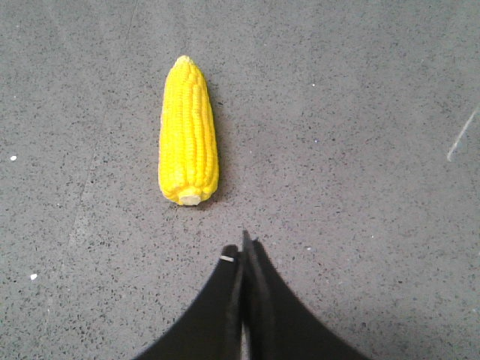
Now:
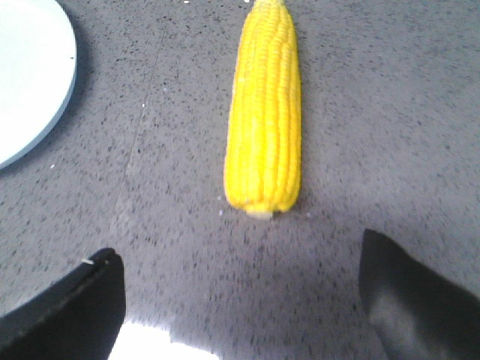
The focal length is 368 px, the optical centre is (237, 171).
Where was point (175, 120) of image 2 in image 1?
[121, 155]
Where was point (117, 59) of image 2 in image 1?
[72, 123]
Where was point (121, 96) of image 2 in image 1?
[76, 146]
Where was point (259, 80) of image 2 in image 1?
[177, 107]
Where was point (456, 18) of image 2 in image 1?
[323, 60]
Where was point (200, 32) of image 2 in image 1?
[137, 96]
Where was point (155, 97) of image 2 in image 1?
[104, 143]
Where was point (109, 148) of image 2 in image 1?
[67, 184]
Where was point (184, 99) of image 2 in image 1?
[127, 140]
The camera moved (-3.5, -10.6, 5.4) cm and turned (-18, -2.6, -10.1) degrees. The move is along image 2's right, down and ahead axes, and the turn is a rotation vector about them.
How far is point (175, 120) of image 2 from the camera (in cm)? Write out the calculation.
Same point in image 1: (121, 155)
Lens distortion: small
Corrected for the turn = (121, 155) rotated by (18, 2.6, 10.1) degrees = (147, 14)
Parallax in y = 14 - 120 = -106 px
Pixels from centre = 14 - 171 = -157 px
Depth = (focal length * move down - pixels from centre * move ahead) / parallax = (368 * (-10.6) - (-157) * 5.4) / (-106) = (-3900.8 - (-847.8)) / (-106) = -3053 / (-106) = 28.8 cm
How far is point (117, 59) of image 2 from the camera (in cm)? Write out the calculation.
Same point in image 1: (72, 123)
Lens distortion: small
Corrected for the turn = (72, 123) rotated by (18, 2.6, 10.1) degrees = (98, -32)
Parallax in y = -32 - 59 = -91 px
Pixels from centre = -32 - 171 = -203 px
Depth = (focal length * move down - pixels from centre * move ahead) / parallax = (368 * (-10.6) - (-203) * 5.4) / (-91) = (-3900.8 - (-1096.2)) / (-91) = -2804.6 / (-91) = 30.8 cm
